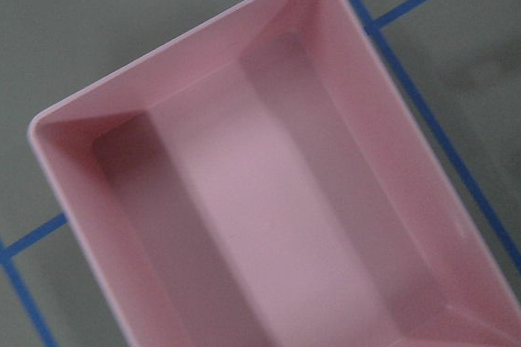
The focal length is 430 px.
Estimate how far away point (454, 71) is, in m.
0.422
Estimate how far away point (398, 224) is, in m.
0.403
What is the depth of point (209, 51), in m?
0.364
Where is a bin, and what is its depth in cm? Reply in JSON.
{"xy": [261, 220], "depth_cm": 40.4}
